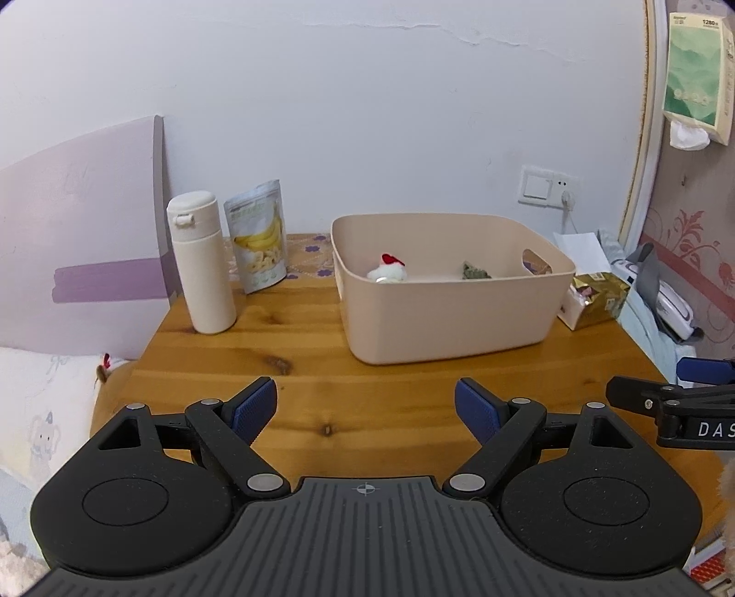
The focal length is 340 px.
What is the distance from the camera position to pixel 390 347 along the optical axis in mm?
356

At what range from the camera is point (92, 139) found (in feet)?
1.600

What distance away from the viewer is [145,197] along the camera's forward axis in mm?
547

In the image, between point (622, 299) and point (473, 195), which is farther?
point (473, 195)

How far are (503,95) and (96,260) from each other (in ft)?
3.073

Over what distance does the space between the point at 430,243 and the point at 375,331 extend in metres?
0.222

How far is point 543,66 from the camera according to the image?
0.544 metres

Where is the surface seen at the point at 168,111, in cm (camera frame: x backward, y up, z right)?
(-53.1, 38.4, -39.9)

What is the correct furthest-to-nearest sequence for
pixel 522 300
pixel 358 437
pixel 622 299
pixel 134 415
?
1. pixel 622 299
2. pixel 522 300
3. pixel 358 437
4. pixel 134 415

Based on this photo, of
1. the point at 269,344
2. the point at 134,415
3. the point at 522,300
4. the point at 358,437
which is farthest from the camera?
the point at 269,344

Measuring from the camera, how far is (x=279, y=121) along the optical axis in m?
0.583

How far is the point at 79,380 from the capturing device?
58.0 centimetres

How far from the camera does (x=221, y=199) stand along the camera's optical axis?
0.648m

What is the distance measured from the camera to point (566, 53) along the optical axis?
52.0 cm

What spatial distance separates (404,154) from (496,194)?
0.228 metres

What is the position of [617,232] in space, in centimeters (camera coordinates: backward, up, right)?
(-78.3, 19.9, 72.5)

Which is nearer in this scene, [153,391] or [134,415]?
[134,415]

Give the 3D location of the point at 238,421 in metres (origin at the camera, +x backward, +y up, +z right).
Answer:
(-0.101, -0.039, -0.041)

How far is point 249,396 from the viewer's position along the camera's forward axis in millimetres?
113

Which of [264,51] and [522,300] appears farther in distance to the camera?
[264,51]

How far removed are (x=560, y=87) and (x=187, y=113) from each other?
80.3 cm

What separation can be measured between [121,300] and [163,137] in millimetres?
361
